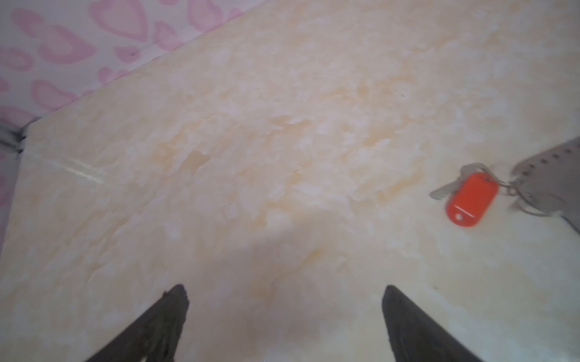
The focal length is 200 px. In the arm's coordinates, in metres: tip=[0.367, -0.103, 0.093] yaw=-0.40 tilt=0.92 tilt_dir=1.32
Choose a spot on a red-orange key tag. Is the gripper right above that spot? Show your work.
Red-orange key tag: pixel (470, 202)
Going straight down, the gripper lands at: (300, 291)
Gap right in the image ≈ 0.144 m
Gap up in the image ≈ 0.060 m
Image right, in the arm's axes = (cos(yaw), sin(yaw)) = (cos(-0.40), sin(-0.40)) = (0.921, -0.389)
Image up, in the arm's axes = (-sin(yaw), cos(yaw)) = (0.389, 0.921)
Move = gap right × image right + gap up × image up = 0.144 × (0.921, -0.389) + 0.060 × (0.389, 0.921) = (0.156, -0.001) m
New position = tip + move = (0.367, -0.103) + (0.156, -0.001) = (0.523, -0.104) m
Length of the move = √(0.156² + (-0.001)²) = 0.156 m
Lined up (within 0.02 m)? 0.156 ≥ 0.02, so no
